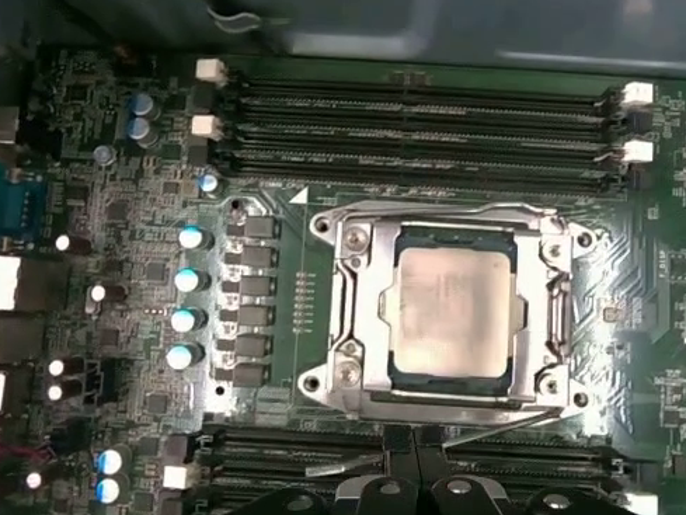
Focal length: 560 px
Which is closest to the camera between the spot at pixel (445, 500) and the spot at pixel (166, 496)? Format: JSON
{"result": "spot at pixel (445, 500)"}
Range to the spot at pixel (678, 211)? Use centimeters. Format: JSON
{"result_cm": 19.3}
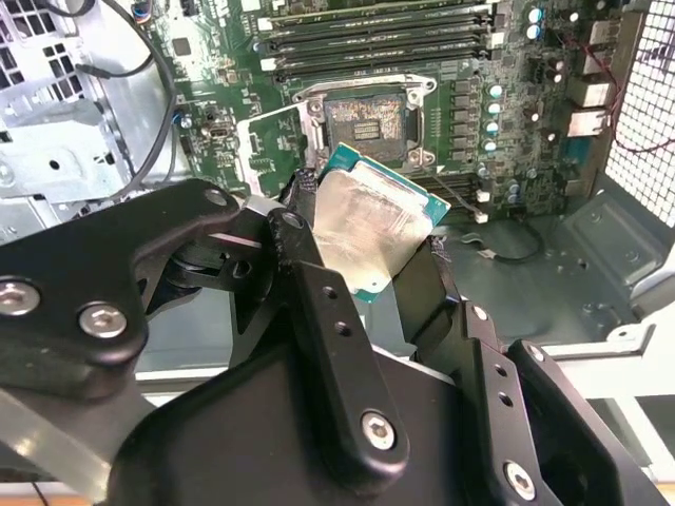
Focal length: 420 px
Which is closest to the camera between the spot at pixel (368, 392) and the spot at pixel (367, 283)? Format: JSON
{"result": "spot at pixel (368, 392)"}
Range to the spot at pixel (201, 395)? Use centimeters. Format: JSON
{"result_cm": 6.2}
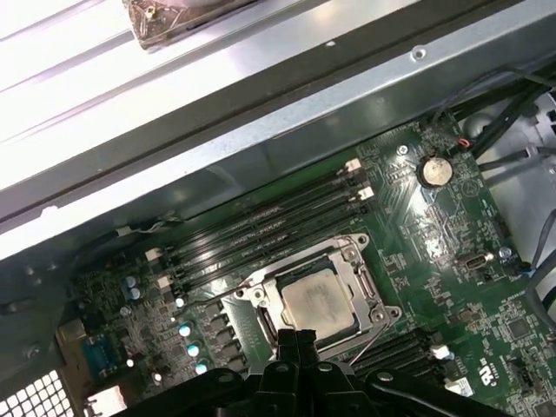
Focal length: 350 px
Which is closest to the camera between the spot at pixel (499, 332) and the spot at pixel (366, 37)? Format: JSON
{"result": "spot at pixel (366, 37)"}
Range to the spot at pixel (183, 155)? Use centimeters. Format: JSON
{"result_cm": 9.9}
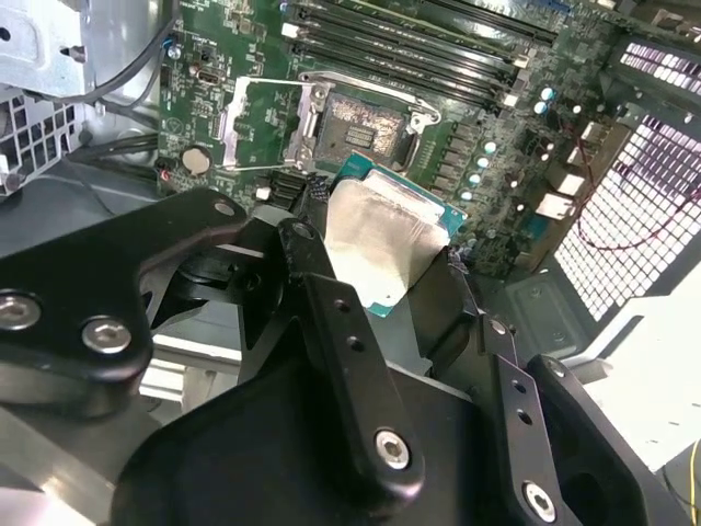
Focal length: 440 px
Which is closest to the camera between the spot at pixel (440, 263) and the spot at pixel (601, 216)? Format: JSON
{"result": "spot at pixel (440, 263)"}
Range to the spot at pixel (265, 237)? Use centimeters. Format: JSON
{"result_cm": 11.3}
